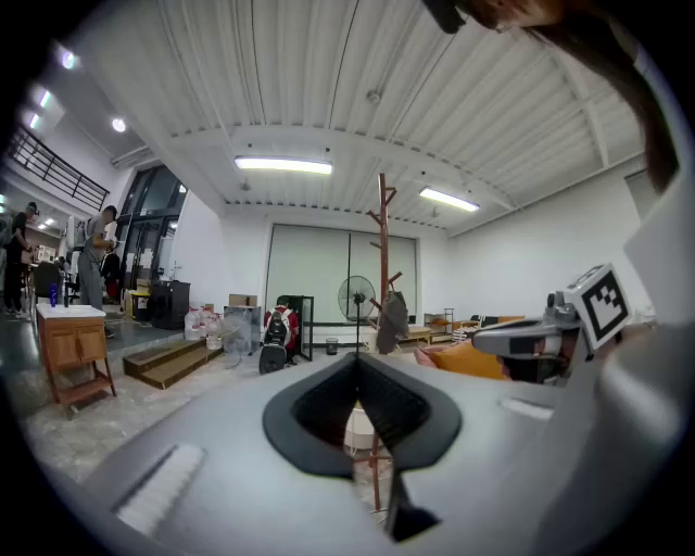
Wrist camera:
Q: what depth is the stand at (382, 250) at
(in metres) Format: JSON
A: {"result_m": 0.724}
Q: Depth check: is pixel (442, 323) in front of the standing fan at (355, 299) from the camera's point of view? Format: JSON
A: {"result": false}
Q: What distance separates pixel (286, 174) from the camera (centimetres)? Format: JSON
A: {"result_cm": 219.8}
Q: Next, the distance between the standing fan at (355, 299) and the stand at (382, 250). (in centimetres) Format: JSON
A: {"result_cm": 207.8}
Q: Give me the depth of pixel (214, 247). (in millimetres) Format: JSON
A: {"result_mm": 2795}
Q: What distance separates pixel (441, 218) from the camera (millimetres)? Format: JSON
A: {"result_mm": 3407}
